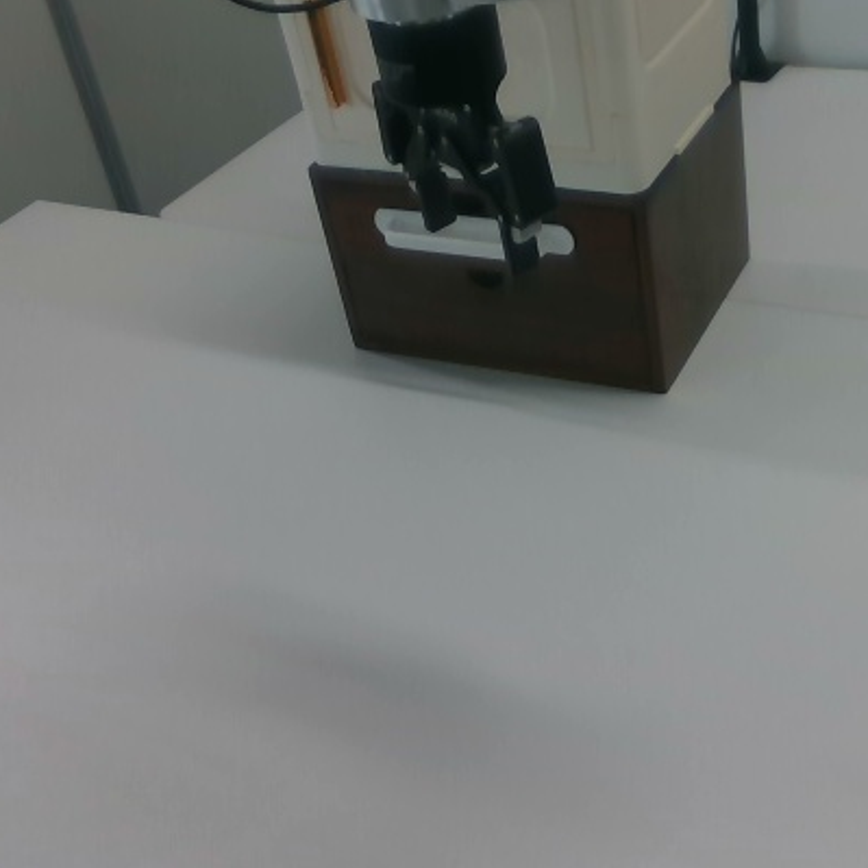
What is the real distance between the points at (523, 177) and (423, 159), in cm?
10.2
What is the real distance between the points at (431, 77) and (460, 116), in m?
0.034
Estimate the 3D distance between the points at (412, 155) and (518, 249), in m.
0.096
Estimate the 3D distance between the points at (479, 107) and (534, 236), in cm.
8.6
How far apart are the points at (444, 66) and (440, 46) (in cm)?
1.2
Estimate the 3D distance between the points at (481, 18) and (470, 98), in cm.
4.6
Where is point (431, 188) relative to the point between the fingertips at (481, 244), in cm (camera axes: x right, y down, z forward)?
-3.4, -3.8, 1.2
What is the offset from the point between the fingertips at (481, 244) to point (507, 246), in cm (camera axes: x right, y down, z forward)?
1.9, 0.5, -4.9
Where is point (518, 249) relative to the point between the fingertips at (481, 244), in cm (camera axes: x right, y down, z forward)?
2.6, 0.6, -5.0
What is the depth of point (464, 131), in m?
0.778
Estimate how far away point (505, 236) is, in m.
0.800
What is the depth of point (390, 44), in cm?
74.5
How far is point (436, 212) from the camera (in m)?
0.876
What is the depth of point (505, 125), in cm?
75.8
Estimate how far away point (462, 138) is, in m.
0.784
